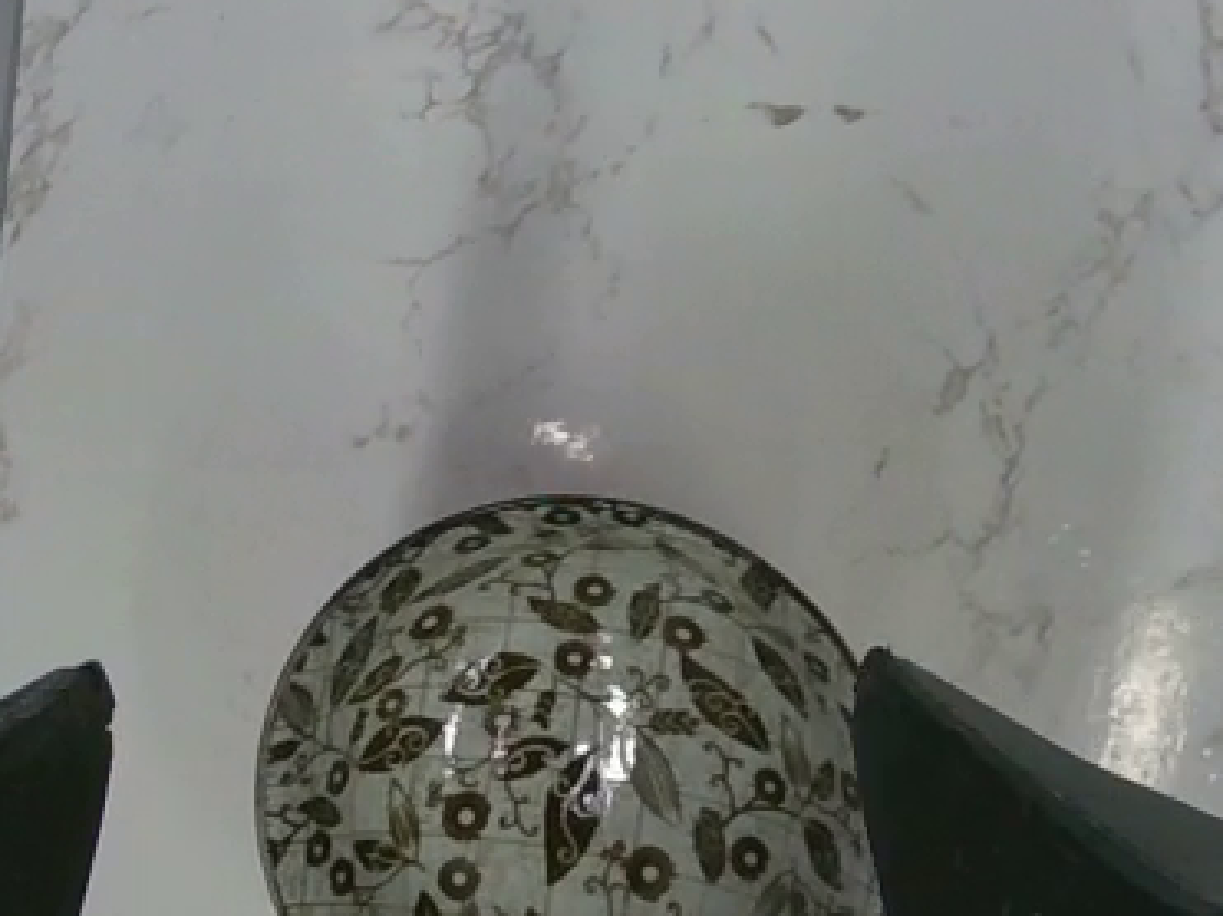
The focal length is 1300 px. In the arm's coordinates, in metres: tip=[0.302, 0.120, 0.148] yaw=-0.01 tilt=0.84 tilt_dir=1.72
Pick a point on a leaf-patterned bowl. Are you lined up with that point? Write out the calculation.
Leaf-patterned bowl: pixel (558, 818)
Going straight down, the gripper lands at: (586, 587)
Error right in the picture ≈ -0.007 m
Error up in the picture ≈ -0.052 m
Picture right, in the arm's axes = (cos(yaw), sin(yaw)) = (cos(-0.01), sin(-0.01)) = (1.000, -0.010)
Picture up, in the arm's axes = (-sin(yaw), cos(yaw)) = (0.010, 1.000)
Move = error right × picture right + error up × picture up = -0.007 × (1.000, -0.010) + (-0.052) × (0.010, 1.000) = (-0.008, -0.052) m
Target = tip + move = (0.302, 0.120) + (-0.008, -0.052) = (0.294, 0.068) m
Length of the move = √((-0.008)² + (-0.052)²) = 0.053 m
Lined up (within 0.02 m)? 0.053 ≥ 0.02, so no
